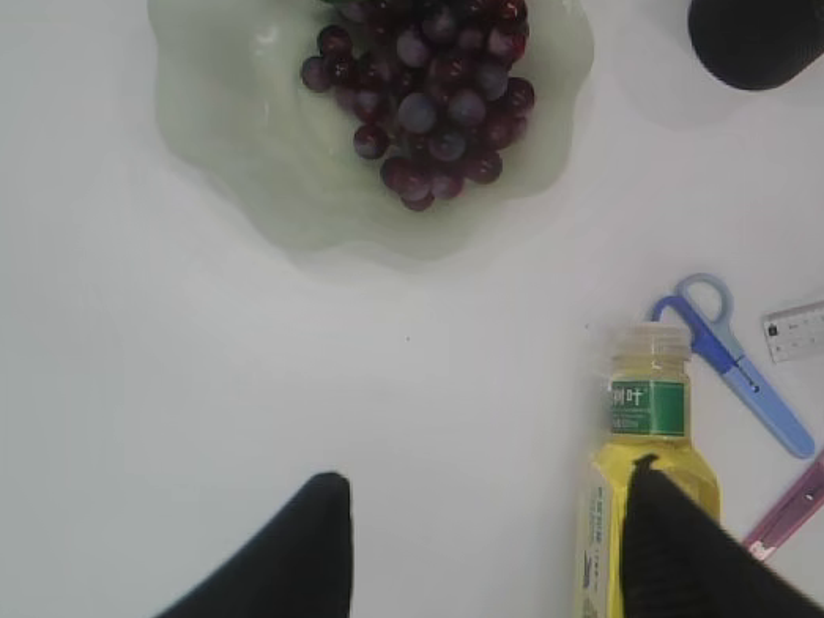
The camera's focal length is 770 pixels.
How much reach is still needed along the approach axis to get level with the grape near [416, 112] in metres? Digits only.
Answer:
0.283
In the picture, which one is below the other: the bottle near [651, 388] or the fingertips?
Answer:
the fingertips
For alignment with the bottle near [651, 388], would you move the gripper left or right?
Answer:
right
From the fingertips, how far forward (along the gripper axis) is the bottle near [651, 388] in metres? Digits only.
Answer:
0.257
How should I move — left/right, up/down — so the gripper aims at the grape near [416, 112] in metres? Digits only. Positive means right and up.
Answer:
(-0.032, 0.033)
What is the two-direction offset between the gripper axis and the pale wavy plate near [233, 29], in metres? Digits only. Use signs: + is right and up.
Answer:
(-0.133, 0.069)
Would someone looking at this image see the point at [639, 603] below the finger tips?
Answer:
yes
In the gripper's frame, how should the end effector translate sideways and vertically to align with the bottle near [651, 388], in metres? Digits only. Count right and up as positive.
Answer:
(0.086, -0.100)
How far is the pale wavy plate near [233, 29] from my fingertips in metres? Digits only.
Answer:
0.373
